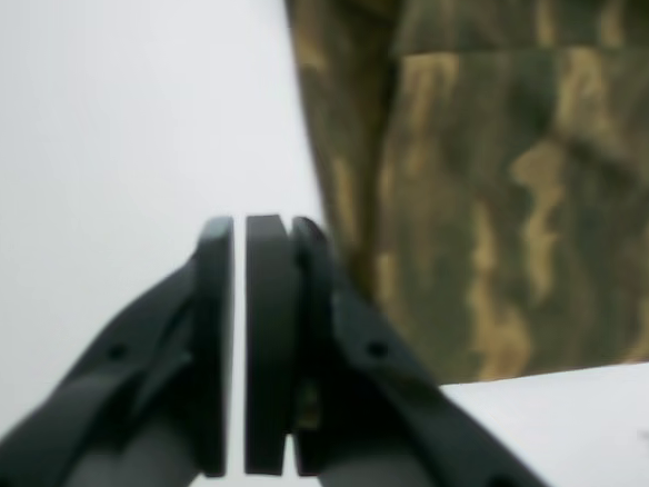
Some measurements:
please estimate depth for pixel <639, 171>
Give it in cm. Answer in a sentence.
Answer: Pixel <639, 171> sits 28.1 cm from the camera.
Tell me how far into the scene pixel <526, 252> sits, measured from the camera. Give it in cm. Answer in a sentence.
Answer: Seen from the camera, pixel <526, 252> lies at a depth of 26.5 cm.
depth of pixel <52, 465>
Give it in cm. Answer in a sentence.
Answer: Pixel <52, 465> appears at a camera distance of 6.1 cm.
What depth would a depth sensor at the camera report for pixel <416, 322>? Give it in cm. Answer in a sentence.
Answer: Pixel <416, 322> has a depth from the camera of 24.8 cm.
Give me the depth of pixel <462, 88>. Give it in cm. Answer in a sentence.
Answer: From the lens, pixel <462, 88> is about 26.3 cm away.
Please report the distance between the lens and pixel <133, 255>. Give it in cm. Answer in a sentence.
Answer: In camera coordinates, pixel <133, 255> has a depth of 23.4 cm.
how far away is pixel <462, 88> from pixel <639, 171>
Give it in cm. Tell me briefly.
Answer: Straight-line distance, pixel <639, 171> to pixel <462, 88>: 8.8 cm.
